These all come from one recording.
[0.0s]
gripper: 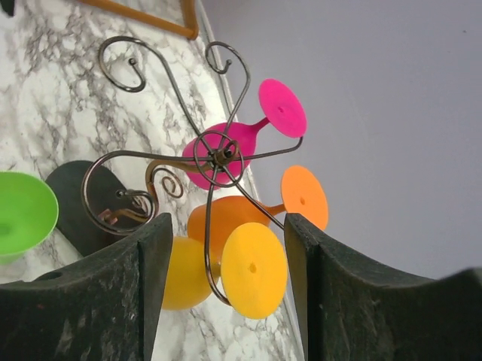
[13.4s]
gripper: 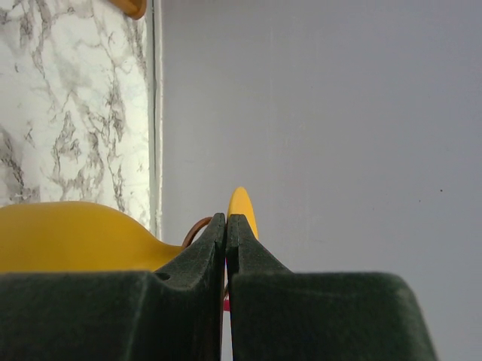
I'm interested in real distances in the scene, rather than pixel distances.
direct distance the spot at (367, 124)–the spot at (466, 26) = 173mm.
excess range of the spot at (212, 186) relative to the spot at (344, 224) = 98mm.
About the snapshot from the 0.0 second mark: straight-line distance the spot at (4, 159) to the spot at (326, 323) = 516mm.
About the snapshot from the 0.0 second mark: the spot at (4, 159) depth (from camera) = 432mm.
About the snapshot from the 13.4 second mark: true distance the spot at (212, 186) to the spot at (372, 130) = 298mm.
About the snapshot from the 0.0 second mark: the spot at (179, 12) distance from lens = 763mm.
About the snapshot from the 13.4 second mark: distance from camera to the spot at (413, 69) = 424mm.
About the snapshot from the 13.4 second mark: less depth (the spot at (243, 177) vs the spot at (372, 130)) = The spot at (372, 130).
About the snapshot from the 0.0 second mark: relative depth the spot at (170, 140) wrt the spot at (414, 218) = 113mm.
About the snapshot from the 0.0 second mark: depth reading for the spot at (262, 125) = 362mm.
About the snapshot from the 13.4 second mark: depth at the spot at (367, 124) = 455mm.
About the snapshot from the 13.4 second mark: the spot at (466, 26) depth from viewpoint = 395mm.
